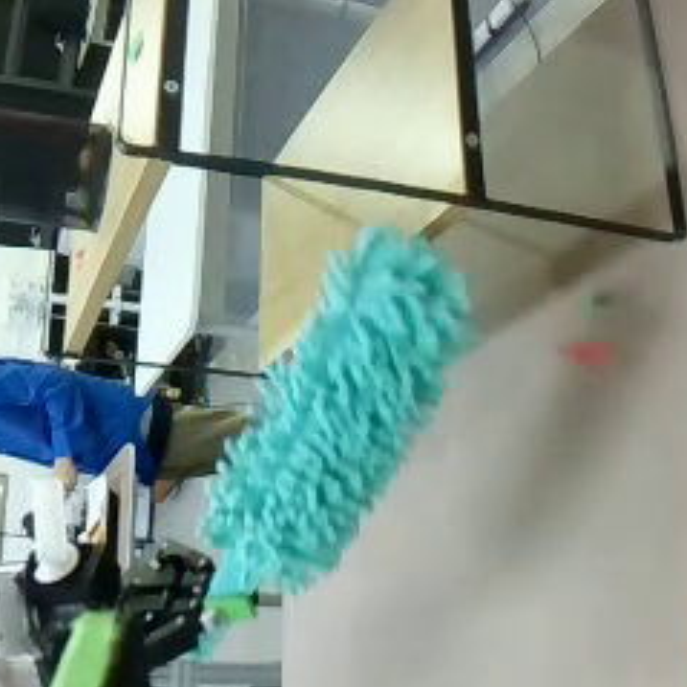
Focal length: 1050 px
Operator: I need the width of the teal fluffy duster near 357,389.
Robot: 3.6 inches
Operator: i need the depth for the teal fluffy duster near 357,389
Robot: 23.5 inches
